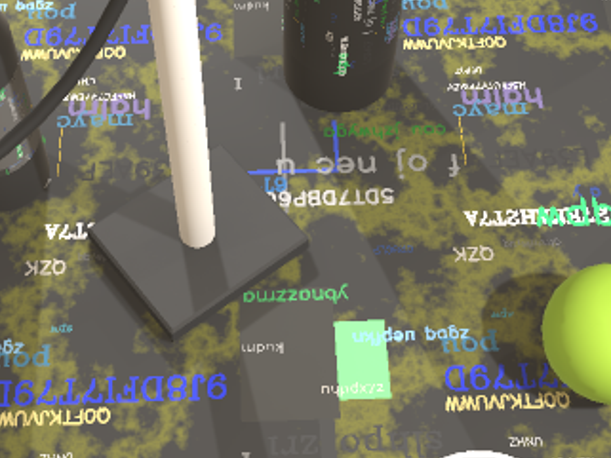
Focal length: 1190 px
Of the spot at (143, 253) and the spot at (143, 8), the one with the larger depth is the spot at (143, 8).
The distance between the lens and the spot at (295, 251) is 0.736 metres.
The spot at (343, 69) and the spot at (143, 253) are 0.173 metres apart.
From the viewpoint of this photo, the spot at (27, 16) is 0.836 metres away.
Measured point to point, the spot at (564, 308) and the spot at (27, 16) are 0.428 metres apart.
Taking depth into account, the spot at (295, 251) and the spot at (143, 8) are 0.229 metres apart.
